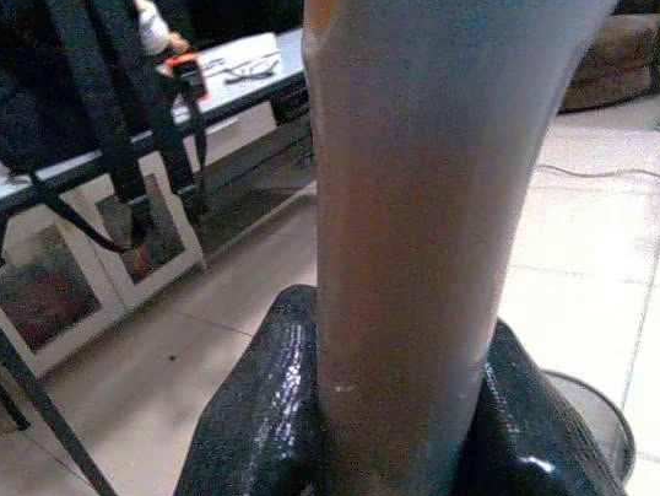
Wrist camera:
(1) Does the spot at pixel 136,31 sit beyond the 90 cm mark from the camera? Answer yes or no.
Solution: no
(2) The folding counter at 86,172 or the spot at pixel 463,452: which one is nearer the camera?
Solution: spot at pixel 463,452
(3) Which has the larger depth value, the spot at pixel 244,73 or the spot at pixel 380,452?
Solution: spot at pixel 244,73
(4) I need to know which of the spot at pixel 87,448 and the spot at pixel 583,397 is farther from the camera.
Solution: spot at pixel 87,448
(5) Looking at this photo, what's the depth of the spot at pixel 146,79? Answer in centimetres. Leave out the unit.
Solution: 65.2
